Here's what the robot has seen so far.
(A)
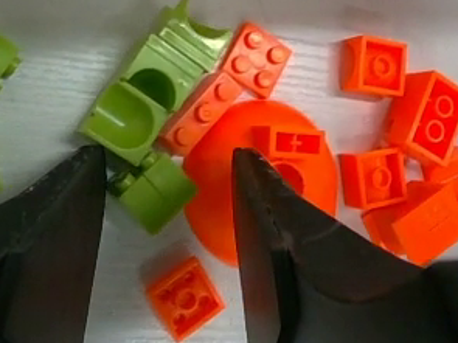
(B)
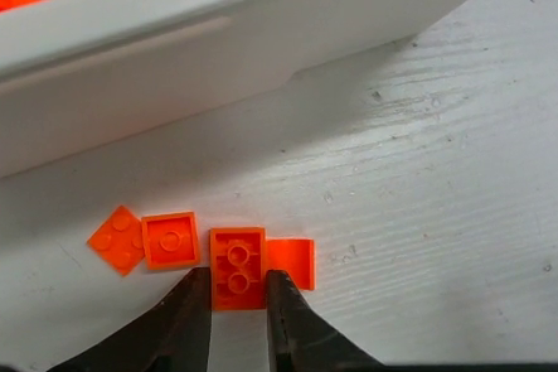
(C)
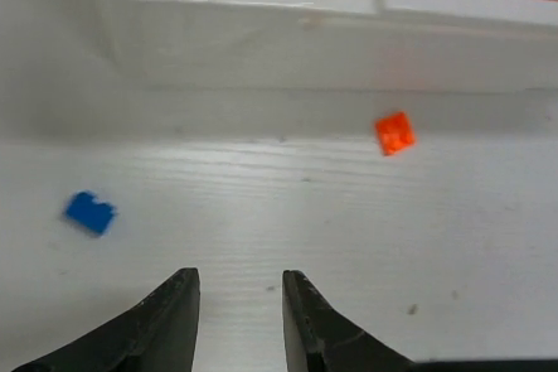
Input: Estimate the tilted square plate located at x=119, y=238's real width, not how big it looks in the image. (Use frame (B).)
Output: 1.6 cm
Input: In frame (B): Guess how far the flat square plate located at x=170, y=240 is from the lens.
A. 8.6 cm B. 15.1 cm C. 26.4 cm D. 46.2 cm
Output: B
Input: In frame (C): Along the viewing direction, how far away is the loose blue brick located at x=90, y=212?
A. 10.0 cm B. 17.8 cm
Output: B
